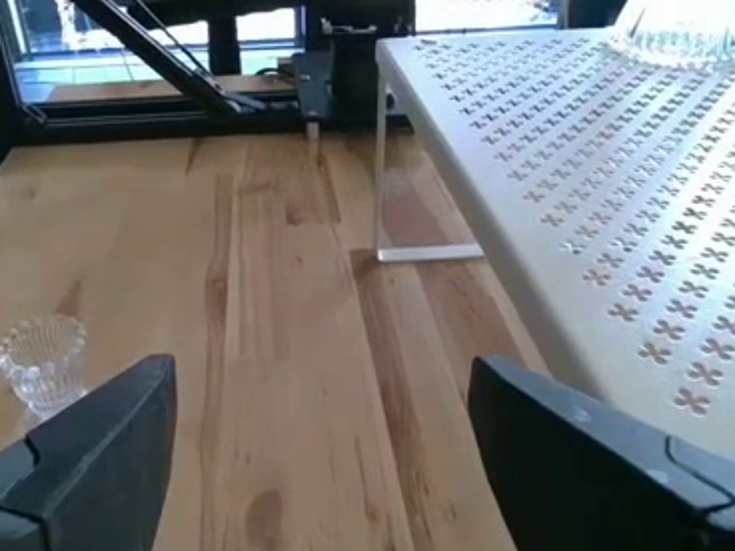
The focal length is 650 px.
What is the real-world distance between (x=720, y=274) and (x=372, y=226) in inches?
13.02

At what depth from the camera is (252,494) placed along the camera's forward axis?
308 millimetres

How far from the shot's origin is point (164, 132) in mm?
644

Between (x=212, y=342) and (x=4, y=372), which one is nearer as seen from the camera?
(x=4, y=372)

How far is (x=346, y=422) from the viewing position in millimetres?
349

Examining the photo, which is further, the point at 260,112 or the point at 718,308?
the point at 260,112

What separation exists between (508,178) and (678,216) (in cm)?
5.6

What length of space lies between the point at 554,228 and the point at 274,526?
0.598ft

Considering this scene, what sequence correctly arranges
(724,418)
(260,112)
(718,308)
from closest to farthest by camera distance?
(724,418) < (718,308) < (260,112)

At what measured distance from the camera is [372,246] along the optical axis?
1.617 feet

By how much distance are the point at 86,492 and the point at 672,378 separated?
0.142 meters

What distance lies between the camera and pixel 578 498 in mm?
80

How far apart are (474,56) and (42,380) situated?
275 mm

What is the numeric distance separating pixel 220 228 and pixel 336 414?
213 millimetres

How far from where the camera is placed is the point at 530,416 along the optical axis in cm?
9.0

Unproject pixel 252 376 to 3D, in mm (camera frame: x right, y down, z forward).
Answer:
(-68, 59, 373)

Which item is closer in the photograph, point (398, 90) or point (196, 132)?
point (398, 90)

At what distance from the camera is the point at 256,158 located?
0.613m

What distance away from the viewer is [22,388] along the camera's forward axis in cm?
24.7

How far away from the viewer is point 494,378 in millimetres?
100

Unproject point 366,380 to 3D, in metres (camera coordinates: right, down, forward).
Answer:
(-0.002, 0.060, 0.377)

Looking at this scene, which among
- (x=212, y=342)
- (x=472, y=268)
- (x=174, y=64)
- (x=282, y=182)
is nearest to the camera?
(x=212, y=342)

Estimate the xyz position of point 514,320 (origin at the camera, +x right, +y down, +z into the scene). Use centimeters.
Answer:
(9.0, 2.8, 42.7)
